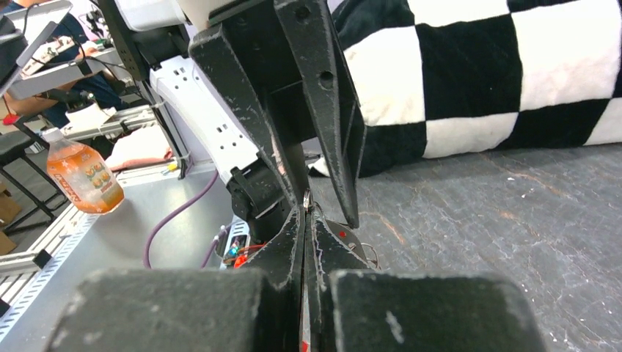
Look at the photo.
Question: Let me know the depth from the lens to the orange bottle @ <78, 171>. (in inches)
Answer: 25.4 in or so.

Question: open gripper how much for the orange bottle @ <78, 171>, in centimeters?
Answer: 10.3 cm wide.

